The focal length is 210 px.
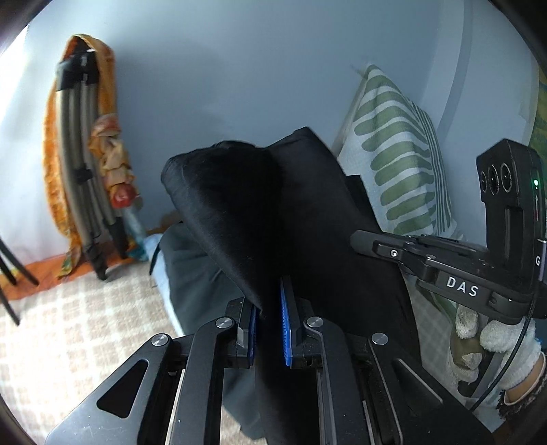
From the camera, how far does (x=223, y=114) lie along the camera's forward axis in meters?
0.27

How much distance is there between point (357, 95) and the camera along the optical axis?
38.4 cm

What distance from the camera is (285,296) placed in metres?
0.10

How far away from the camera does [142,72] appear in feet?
0.52

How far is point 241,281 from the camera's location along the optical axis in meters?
0.10

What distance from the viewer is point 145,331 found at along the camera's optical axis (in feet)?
0.63

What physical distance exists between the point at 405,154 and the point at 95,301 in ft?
1.96

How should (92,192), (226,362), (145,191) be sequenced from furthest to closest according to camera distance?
(145,191)
(92,192)
(226,362)

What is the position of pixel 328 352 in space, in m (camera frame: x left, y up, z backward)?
(-0.020, -0.042, -0.061)

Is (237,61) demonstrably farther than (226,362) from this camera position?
Yes

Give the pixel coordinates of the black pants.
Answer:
(308, 223)

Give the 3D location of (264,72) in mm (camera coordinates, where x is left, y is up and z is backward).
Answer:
(9, 232, -256)

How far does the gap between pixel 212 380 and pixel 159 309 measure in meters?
0.22

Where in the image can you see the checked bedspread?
(85, 325)

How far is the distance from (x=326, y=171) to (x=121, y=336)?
28.9cm

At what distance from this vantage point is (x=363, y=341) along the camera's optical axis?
0.07 m

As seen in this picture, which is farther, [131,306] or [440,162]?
[440,162]

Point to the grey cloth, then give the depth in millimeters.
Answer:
[195, 274], 206 millimeters

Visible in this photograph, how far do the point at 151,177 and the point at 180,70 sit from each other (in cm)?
15.5

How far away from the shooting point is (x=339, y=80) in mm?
337
